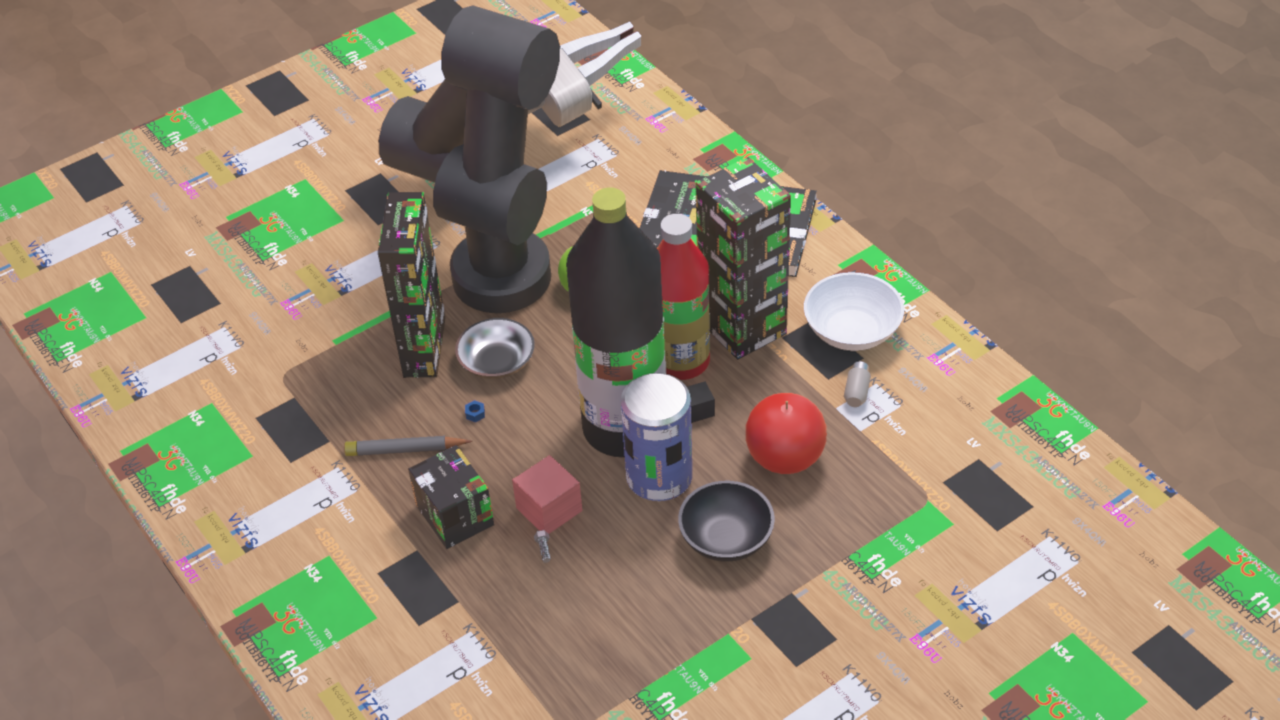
Q1. how far is the bowl seen at <853, 310> from the bottle seen at <684, 300> in real life
Give it in metres.
A1. about 0.23 meters

Q2. Tell me the distance from the viewpoint to the bowl seen at <853, 310>. Give it in metres.
A2. about 1.91 meters

Q3. Of the spot at <601, 711> and the nut seen at <473, 407>, which has the smaller depth?
A3. the spot at <601, 711>

Q4. Looking at this photo, would you say the spot at <618, 208> is nearer to the camera than the spot at <488, 361>?
A4. yes

Q5. hey which is further back, the spot at <1025, 272> or the bottle seen at <684, 300>
A5. the spot at <1025, 272>

Q6. How far into the scene is the spot at <876, 303>, counting from the camera (metres)?
A6. about 1.91 meters

Q7. How far away does the spot at <1033, 50> sit from the point where this was shot (metres)?
A7. about 3.32 meters

